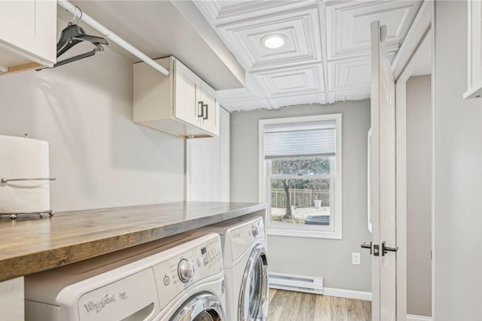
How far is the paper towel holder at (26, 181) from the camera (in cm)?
101.2
